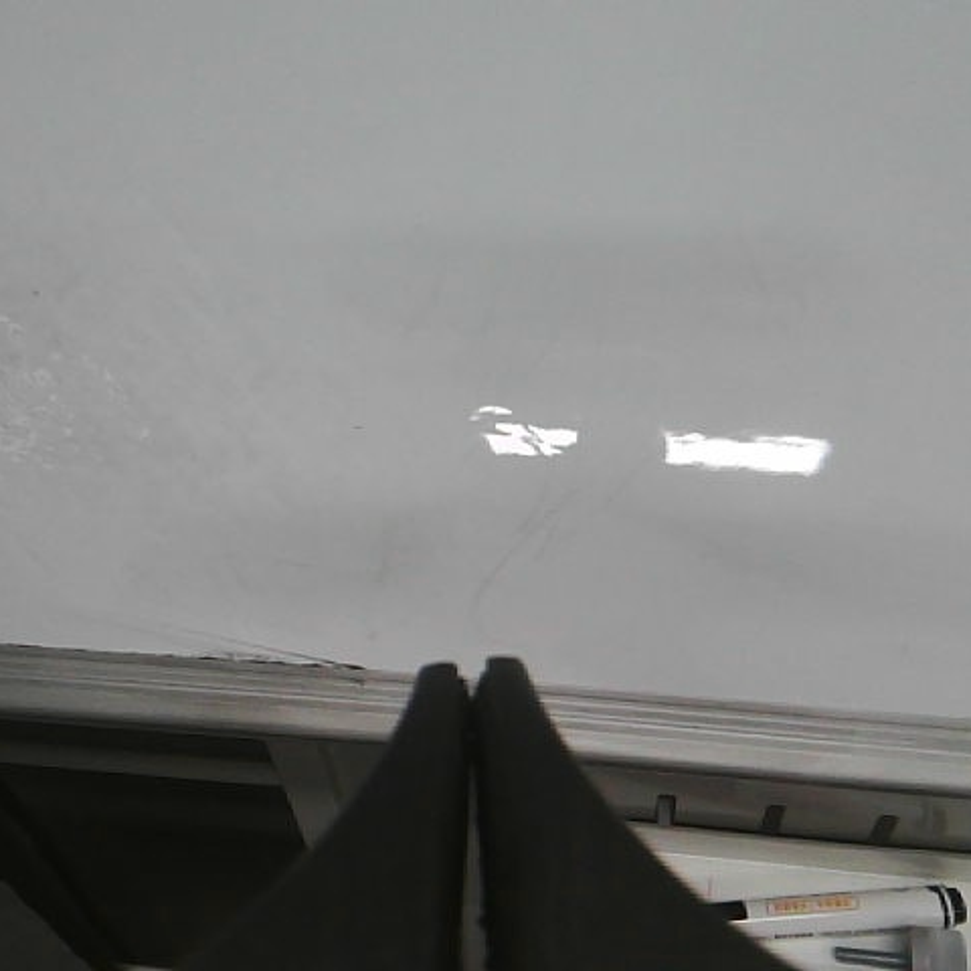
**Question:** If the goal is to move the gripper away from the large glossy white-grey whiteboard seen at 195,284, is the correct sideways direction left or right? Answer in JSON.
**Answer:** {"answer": "right"}

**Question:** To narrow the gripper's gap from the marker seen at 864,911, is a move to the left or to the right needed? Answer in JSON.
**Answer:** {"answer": "right"}

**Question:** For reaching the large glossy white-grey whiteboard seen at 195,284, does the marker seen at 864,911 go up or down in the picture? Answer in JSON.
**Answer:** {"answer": "up"}

